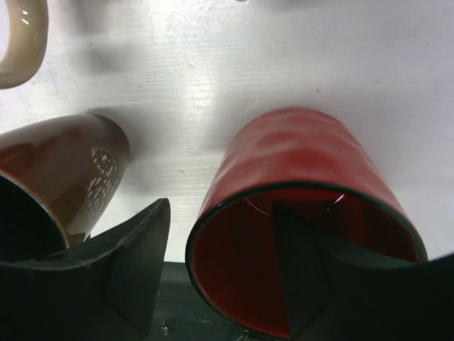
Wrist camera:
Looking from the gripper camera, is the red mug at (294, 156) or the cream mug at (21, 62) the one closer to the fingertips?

The red mug.

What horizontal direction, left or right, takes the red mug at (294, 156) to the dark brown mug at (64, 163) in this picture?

Left.

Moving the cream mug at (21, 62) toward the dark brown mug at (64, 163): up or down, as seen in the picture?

Down.

